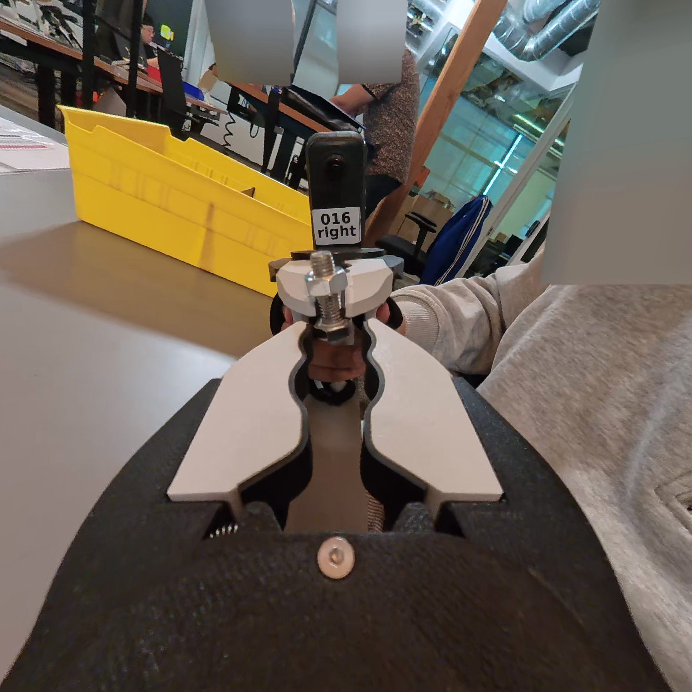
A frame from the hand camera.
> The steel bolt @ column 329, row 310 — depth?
13.3 centimeters.
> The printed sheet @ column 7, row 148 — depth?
40.5 centimeters.
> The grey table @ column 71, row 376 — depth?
18.9 centimeters.
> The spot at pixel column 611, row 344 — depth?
22.7 centimeters.
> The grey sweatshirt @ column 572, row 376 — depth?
23.3 centimeters.
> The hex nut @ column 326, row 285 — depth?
12.3 centimeters.
